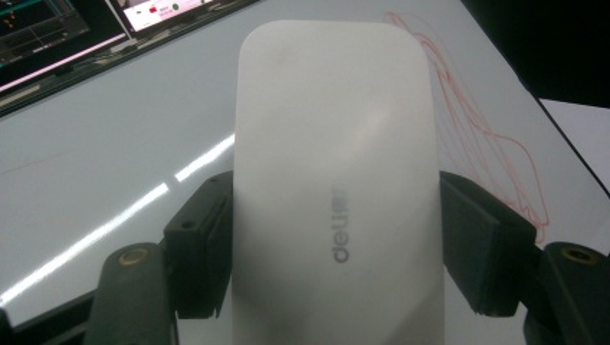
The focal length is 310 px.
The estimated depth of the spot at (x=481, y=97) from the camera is 0.233 metres.
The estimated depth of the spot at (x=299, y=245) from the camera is 0.086 metres.
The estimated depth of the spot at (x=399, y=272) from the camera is 0.086 metres.
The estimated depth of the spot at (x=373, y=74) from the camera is 0.100 metres.
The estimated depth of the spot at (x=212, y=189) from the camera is 0.088 metres.
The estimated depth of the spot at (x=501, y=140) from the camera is 0.231 metres.
